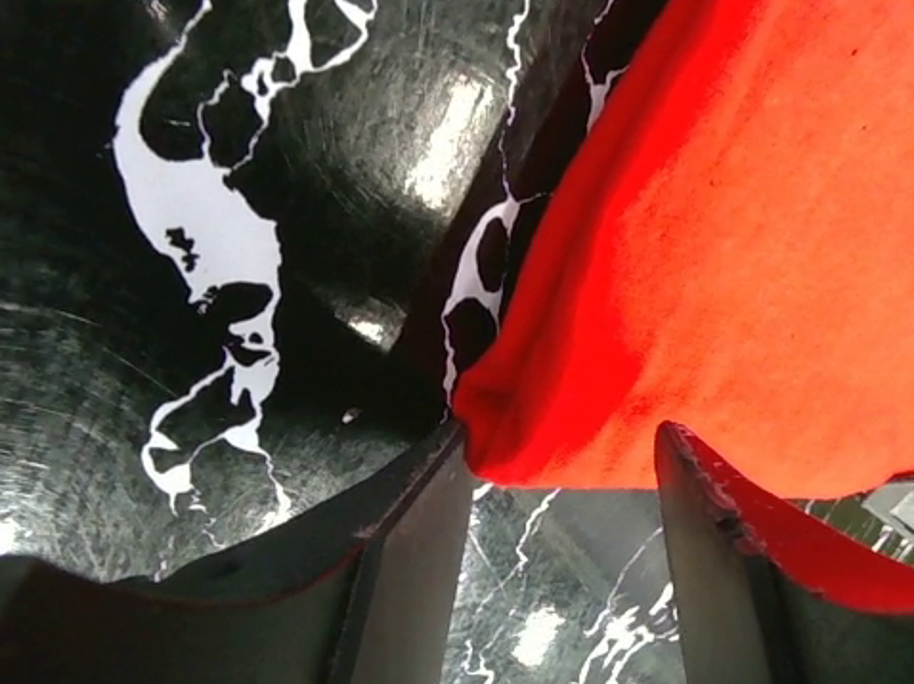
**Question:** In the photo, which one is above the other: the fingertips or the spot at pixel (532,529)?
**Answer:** the fingertips

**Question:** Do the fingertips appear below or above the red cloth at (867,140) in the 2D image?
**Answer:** below

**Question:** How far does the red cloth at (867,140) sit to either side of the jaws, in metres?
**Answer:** 0.066 to the right

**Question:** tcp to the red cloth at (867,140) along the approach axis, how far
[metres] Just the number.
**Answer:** 0.055

